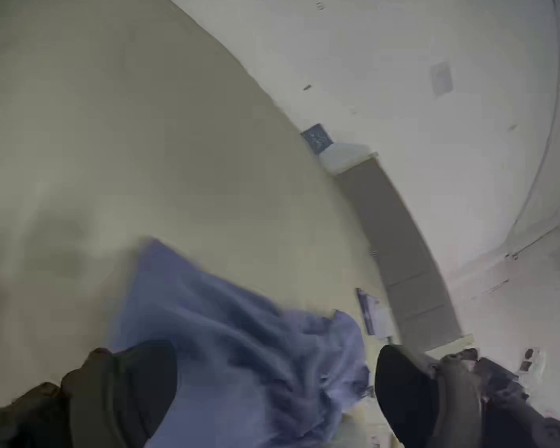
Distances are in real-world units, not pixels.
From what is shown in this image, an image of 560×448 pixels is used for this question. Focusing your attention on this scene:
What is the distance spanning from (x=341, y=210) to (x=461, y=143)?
1360 millimetres

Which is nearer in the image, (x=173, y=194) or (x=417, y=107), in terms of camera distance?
(x=173, y=194)

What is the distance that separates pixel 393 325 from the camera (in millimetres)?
769

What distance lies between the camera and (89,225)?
0.112 metres

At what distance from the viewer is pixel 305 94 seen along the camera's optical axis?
105.7 cm

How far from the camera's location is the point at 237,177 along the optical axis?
316 mm

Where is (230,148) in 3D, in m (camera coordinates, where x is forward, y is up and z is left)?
(0.338, 0.119, 0.077)

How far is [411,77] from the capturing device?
974mm

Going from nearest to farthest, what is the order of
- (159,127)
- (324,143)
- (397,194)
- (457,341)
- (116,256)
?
(116,256), (159,127), (457,341), (397,194), (324,143)

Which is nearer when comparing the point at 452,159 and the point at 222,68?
the point at 222,68

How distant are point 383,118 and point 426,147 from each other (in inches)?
19.03

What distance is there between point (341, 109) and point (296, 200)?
0.935 m

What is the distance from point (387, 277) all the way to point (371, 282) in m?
0.173

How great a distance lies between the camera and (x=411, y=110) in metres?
1.148

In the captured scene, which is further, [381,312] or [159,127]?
[381,312]

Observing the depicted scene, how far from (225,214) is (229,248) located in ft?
0.146

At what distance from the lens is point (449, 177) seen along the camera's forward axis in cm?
160.7

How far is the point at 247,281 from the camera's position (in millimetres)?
229

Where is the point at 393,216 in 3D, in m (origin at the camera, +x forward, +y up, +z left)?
(1.054, 0.050, -0.574)

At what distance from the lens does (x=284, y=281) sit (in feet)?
0.964

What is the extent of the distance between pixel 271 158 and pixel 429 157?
1557 mm

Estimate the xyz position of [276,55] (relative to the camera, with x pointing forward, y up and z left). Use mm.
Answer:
(874, 792, 13)

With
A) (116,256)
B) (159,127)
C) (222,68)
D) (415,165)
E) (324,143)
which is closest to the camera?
(116,256)
